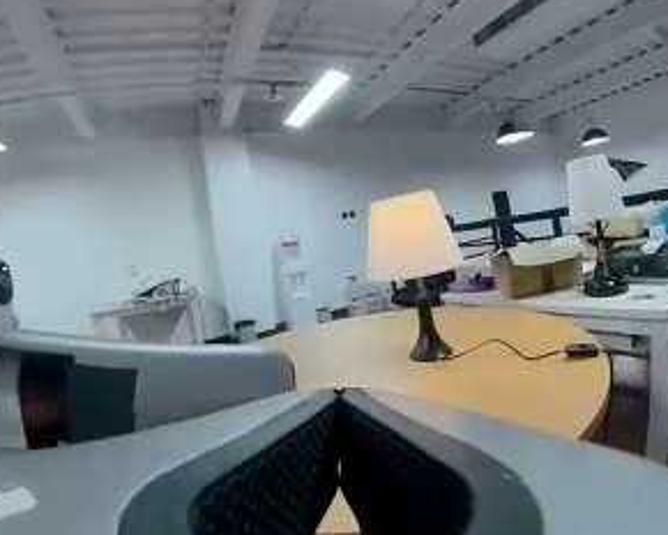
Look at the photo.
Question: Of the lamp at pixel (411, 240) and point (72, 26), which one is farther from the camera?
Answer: Point (72, 26) is deeper.

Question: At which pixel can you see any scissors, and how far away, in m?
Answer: I don't see any scissors in this image.

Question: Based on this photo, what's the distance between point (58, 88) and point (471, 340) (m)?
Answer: Somewhere around 3.53 m.

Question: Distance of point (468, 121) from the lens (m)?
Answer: It's 5.45 m away.

